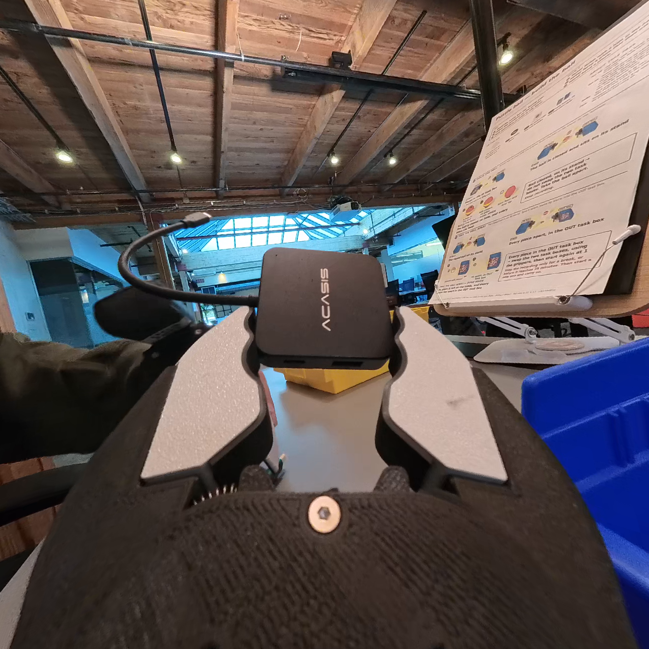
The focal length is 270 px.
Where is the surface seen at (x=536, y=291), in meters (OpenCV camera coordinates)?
(0.274, -0.043, 0.352)

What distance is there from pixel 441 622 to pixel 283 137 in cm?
512.4

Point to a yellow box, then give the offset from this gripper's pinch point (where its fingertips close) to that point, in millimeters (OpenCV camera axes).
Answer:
[333,381], offset (15, 101, 303)

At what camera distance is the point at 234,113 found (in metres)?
3.538

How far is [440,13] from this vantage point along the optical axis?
2.716 metres

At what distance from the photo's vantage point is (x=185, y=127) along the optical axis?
3609 millimetres

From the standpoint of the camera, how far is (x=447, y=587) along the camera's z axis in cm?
4.2

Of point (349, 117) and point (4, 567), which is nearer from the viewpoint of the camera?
point (4, 567)

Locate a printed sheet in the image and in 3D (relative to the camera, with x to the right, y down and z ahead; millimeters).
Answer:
[548,217], at (312, -149, 379)

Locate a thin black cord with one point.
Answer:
[139, 282]

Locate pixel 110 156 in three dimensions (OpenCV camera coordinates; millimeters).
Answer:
(-3036, -2380, 3861)

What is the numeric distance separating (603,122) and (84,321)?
6377mm

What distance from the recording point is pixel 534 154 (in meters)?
0.439

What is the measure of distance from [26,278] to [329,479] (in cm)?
611.3

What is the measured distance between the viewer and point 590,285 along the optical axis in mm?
299

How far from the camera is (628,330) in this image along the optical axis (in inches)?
15.15

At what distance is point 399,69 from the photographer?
3335 millimetres

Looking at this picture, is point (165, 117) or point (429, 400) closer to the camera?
point (429, 400)

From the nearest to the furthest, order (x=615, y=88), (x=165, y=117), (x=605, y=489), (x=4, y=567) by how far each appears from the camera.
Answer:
(x=605, y=489), (x=4, y=567), (x=615, y=88), (x=165, y=117)

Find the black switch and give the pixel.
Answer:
(323, 305)

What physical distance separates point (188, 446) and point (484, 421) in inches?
2.97
